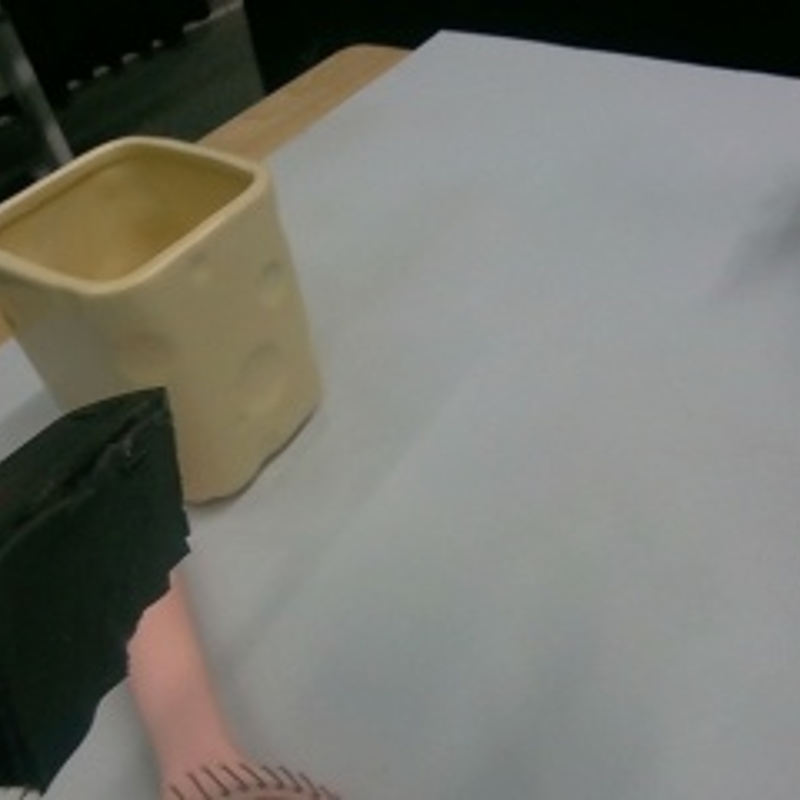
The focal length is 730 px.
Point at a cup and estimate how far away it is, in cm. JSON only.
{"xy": [151, 315], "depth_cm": 21.9}
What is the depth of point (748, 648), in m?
0.236
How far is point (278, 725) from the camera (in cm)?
23.0
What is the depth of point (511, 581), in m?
0.259
